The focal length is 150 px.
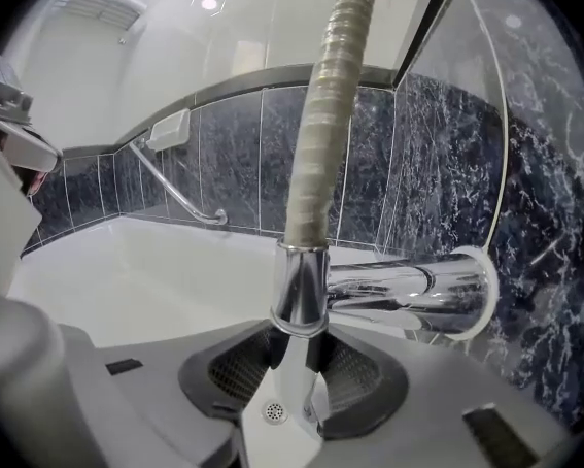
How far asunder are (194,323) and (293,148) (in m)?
0.450

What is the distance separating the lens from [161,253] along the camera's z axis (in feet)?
1.429

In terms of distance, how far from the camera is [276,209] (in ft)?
1.449

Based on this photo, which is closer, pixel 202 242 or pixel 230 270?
pixel 230 270

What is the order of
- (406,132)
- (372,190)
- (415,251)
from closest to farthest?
(415,251), (406,132), (372,190)

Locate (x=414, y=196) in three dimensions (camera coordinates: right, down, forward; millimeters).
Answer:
(187, -60, 199)

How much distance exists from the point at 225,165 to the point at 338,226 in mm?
382

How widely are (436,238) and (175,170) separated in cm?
75.3

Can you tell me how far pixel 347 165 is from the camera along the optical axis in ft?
1.159

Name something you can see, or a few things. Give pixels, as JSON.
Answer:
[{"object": "chrome tap", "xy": [408, 291]}]

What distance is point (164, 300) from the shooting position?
0.927 ft

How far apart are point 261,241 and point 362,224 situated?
0.950ft

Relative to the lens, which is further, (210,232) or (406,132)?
(210,232)

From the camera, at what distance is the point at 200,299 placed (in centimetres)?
28.7

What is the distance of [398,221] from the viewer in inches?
10.20

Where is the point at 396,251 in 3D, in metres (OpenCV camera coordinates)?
(0.191, 0.029, 0.252)

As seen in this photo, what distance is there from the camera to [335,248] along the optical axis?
417 mm

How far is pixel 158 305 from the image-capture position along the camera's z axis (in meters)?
0.270
